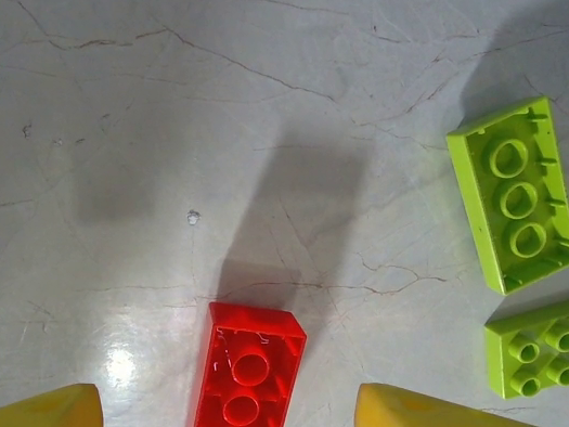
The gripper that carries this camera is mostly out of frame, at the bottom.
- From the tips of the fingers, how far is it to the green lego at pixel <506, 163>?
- roughly 13 cm
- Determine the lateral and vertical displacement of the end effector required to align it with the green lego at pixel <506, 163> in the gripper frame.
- right: 10 cm / up: 3 cm
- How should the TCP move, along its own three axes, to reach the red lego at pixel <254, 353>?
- right: 1 cm / down: 2 cm / forward: 4 cm
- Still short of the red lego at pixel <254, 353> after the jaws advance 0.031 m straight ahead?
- yes
